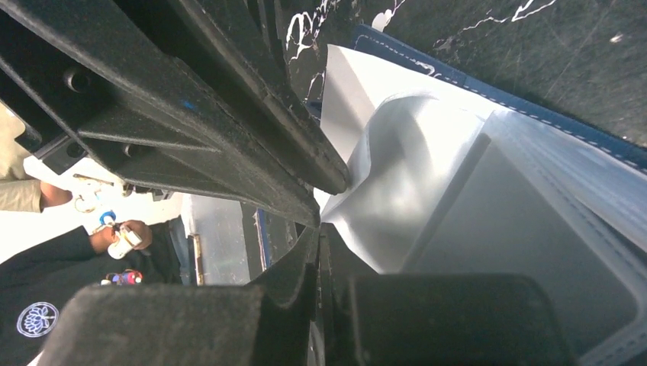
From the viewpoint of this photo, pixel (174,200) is 95.1 centimeters away.
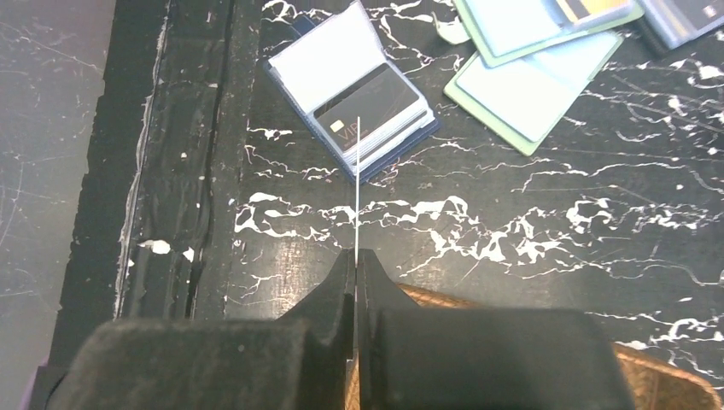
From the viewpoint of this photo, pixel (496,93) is 35.1 centimeters away.
